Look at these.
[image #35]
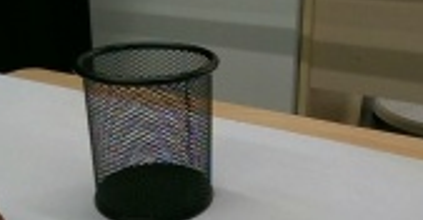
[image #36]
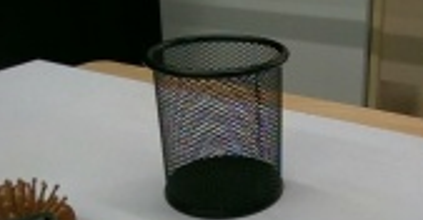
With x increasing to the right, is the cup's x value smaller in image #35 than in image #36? yes
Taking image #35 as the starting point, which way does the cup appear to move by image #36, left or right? right
